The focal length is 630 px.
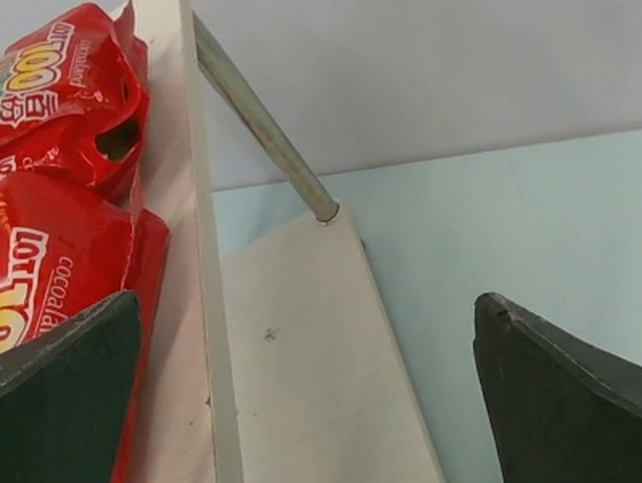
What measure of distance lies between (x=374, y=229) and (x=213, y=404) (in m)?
0.51

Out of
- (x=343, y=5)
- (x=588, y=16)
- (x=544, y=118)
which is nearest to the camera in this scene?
(x=588, y=16)

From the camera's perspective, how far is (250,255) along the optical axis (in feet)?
2.24

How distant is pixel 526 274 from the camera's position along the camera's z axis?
22.82 inches

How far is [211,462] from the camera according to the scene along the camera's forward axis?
0.20 m

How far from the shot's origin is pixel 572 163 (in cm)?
62.8

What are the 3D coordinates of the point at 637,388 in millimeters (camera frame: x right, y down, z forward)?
(44, 21, 89)

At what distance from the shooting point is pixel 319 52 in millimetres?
635

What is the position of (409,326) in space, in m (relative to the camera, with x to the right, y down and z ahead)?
(0.085, 0.081, 0.610)

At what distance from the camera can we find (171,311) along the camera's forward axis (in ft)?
0.81

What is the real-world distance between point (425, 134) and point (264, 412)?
1.138ft

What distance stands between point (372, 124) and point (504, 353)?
59.9cm

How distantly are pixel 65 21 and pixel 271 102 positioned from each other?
0.40 metres

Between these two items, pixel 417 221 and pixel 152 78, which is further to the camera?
pixel 417 221

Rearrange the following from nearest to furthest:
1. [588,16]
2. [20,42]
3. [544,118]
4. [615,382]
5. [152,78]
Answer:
[615,382] → [20,42] → [152,78] → [588,16] → [544,118]

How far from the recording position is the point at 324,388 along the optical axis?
1.766ft

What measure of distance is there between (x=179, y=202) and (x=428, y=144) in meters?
0.47

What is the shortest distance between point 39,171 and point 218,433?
13.0cm

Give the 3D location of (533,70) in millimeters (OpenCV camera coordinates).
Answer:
(199, -161, 588)

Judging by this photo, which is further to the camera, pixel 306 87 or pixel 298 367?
pixel 306 87

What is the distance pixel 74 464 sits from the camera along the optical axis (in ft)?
0.35

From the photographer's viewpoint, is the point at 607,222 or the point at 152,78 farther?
the point at 607,222

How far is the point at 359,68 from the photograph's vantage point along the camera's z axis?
64.1 cm
